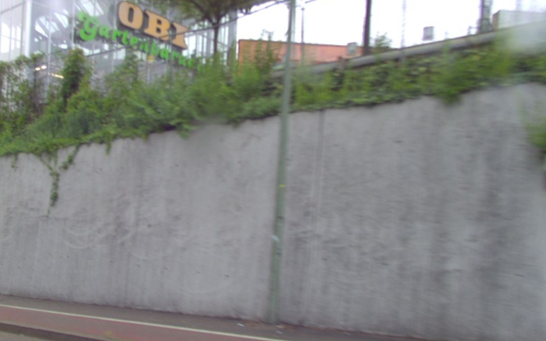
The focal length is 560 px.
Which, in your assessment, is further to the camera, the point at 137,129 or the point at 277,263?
the point at 137,129

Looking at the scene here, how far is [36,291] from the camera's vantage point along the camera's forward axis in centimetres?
1249

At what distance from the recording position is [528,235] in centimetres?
756

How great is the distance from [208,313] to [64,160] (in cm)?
559

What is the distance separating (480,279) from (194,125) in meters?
5.53

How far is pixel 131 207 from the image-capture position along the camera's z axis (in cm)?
1131

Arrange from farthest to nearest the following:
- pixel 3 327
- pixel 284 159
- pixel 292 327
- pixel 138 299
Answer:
pixel 3 327, pixel 138 299, pixel 284 159, pixel 292 327

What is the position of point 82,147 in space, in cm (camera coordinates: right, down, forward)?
(-439, -55, 1255)

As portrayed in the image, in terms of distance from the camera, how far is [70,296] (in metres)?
11.8

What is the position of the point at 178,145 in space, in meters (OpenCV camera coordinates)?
(-1.86, -0.49, 10.93)

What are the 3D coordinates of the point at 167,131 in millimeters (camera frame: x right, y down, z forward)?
(-2128, -777, 11211)

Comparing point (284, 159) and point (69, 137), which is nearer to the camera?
point (284, 159)

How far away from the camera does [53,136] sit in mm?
14093

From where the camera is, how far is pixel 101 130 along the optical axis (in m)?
13.5

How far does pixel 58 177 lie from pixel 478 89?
9023 mm

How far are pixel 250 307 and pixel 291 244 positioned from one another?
1263 mm

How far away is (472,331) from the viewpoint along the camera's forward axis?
756 centimetres

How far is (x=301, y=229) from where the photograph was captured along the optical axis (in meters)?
9.12

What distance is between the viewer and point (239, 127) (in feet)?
33.3

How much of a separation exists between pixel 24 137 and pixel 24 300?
540cm

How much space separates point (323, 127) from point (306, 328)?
308 cm

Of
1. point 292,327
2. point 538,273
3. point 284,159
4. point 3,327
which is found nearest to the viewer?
point 538,273

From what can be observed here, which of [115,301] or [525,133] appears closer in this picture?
[525,133]
